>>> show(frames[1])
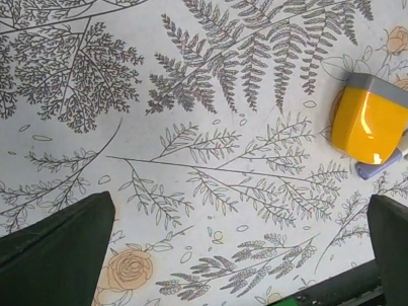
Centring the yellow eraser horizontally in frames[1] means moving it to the left.
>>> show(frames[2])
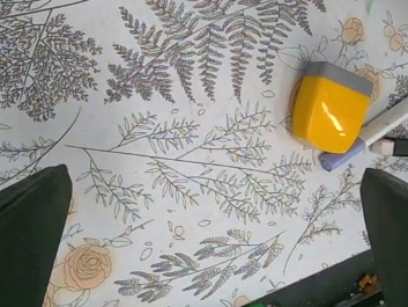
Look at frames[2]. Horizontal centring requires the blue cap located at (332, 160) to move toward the left.
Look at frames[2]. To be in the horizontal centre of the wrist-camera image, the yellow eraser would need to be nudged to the left.
